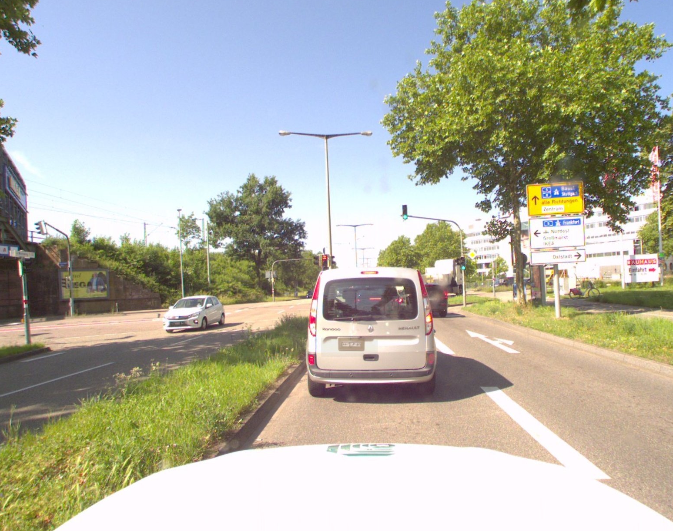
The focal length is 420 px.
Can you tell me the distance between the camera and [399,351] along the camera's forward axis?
211 inches

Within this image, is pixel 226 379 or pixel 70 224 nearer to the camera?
pixel 226 379

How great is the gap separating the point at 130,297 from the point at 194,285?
723cm

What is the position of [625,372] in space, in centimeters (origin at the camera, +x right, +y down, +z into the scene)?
(482, 176, 674)

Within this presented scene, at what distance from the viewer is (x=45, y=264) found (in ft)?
130

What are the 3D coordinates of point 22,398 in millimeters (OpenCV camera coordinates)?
(-5004, 2113, 6906)

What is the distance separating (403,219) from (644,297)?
1332cm

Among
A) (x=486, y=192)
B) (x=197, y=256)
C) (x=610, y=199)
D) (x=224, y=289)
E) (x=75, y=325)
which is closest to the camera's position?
(x=610, y=199)

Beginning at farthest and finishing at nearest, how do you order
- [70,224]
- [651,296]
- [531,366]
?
[70,224] → [651,296] → [531,366]

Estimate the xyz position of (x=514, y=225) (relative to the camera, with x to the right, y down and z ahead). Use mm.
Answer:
(8099, -1795, 18852)

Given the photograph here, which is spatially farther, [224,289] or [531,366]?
[224,289]

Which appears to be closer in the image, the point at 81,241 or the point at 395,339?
the point at 395,339

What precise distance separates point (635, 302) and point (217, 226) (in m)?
67.3

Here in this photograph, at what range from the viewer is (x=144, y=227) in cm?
7671

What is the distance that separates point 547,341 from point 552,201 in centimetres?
652

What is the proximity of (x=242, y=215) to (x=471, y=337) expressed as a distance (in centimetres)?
6876

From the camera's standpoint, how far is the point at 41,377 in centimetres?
896

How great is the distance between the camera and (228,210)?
7170 centimetres

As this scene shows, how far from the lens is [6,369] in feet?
35.1

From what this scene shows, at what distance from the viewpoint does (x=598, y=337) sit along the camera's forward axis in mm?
9461

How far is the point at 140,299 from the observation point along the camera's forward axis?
42.4 meters

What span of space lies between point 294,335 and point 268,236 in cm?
6640

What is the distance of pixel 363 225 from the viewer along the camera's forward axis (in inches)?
2382
